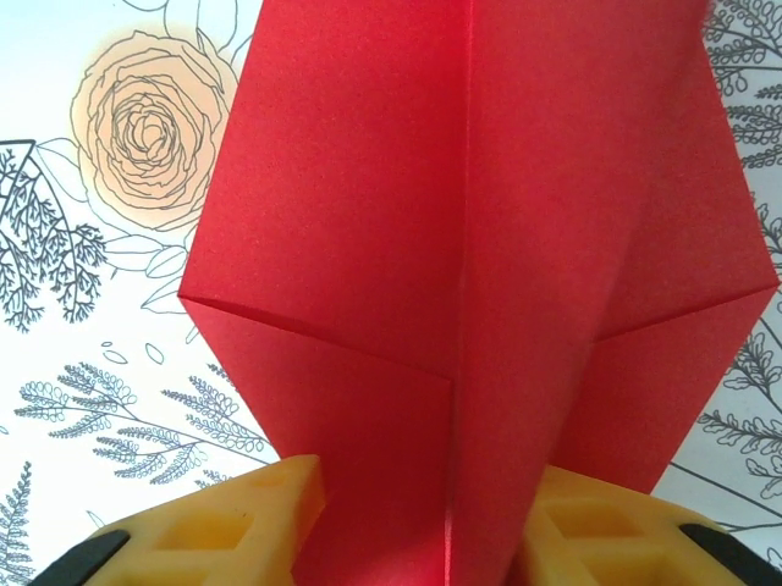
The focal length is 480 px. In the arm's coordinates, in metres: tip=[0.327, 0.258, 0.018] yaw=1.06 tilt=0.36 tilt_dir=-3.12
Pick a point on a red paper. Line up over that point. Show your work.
Red paper: at (462, 194)
Going straight down, the gripper lands at: (400, 474)
Gap right in the image ≈ 0.012 m
Gap up in the image ≈ 0.052 m
Image right, in the arm's axes = (cos(yaw), sin(yaw)) = (cos(1.06), sin(1.06)) = (0.489, 0.872)
Image up, in the arm's axes = (-sin(yaw), cos(yaw)) = (-0.872, 0.489)
Move = gap right × image right + gap up × image up = 0.012 × (0.489, 0.872) + 0.052 × (-0.872, 0.489) = (-0.039, 0.036) m
New position = tip + move = (0.327, 0.258) + (-0.039, 0.036) = (0.288, 0.294) m
Length of the move = √((-0.039)² + 0.036²) = 0.053 m
Already lined up (within 0.02 m)? 0.053 ≥ 0.02, so no
